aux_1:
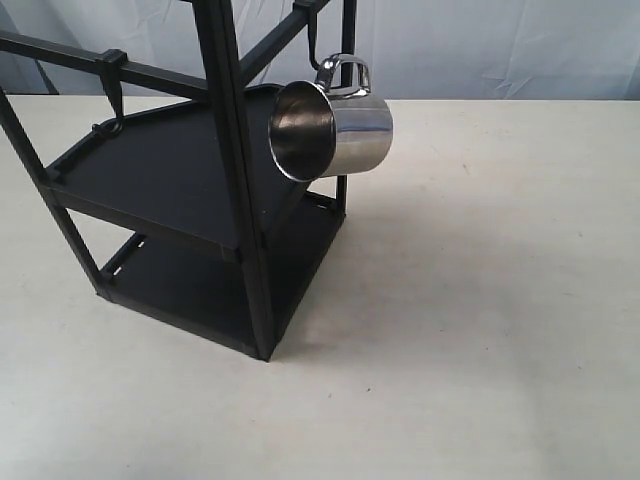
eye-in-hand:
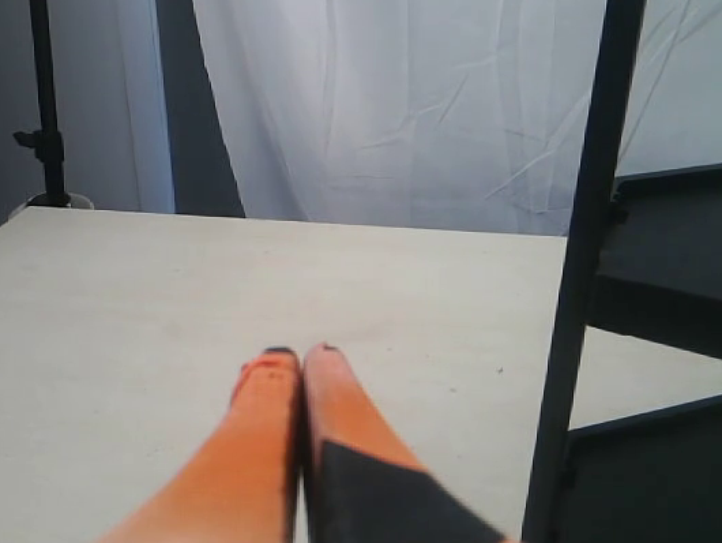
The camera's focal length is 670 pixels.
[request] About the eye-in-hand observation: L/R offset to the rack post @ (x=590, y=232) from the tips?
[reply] Right: 4.1 inches
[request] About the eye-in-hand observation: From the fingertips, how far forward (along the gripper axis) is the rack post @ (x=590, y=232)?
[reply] 4.9 inches
